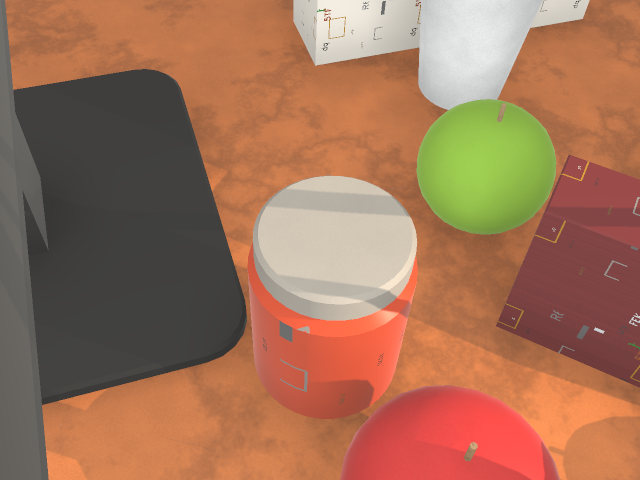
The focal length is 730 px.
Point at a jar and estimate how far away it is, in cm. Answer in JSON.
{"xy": [330, 293], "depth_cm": 26.0}
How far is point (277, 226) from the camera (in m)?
0.279
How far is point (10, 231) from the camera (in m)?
0.236
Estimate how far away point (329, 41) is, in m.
0.481
